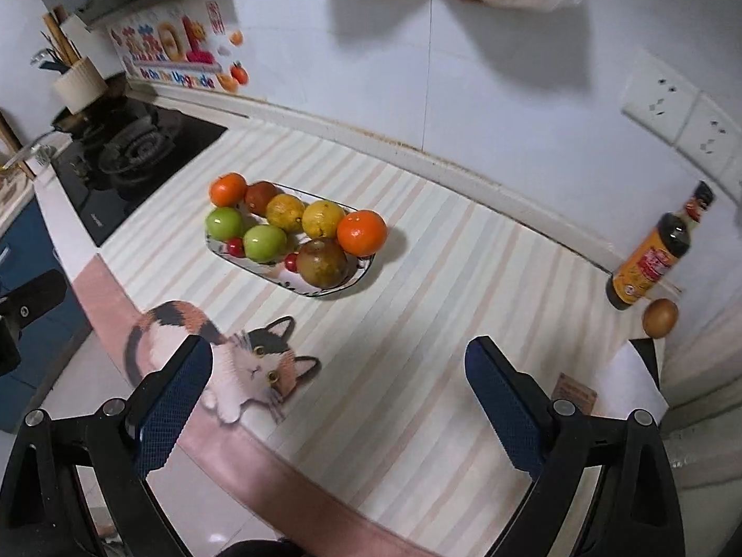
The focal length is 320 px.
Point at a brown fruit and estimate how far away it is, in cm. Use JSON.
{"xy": [259, 193], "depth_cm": 48.2}
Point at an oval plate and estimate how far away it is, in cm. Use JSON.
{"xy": [277, 273], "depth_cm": 45.0}
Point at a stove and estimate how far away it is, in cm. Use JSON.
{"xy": [137, 146], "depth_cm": 68.7}
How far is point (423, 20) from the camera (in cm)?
33.8
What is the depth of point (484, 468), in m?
0.284
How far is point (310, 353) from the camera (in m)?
0.393
